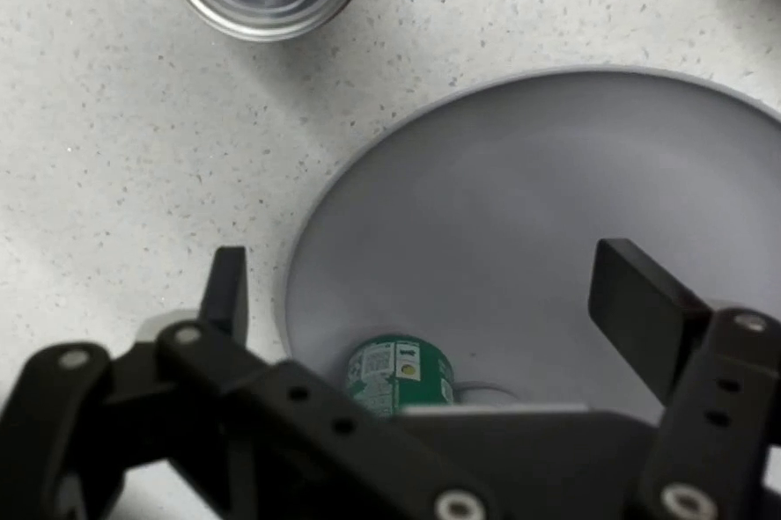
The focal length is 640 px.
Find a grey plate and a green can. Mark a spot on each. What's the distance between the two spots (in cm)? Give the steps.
Grey plate: pixel (523, 194), depth ≈ 29.3 cm
Green can: pixel (398, 374), depth ≈ 31.1 cm
Offset across the image ≈ 10.2 cm
Depth offset = 31.1 − 29.3 = 1.8 cm
Distance = √(offset across the image² + depth offset²) = √(10.2² + 1.8²) = 10.4 cm
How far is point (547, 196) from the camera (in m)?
0.293
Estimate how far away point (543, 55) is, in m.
0.266
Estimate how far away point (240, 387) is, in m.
0.093
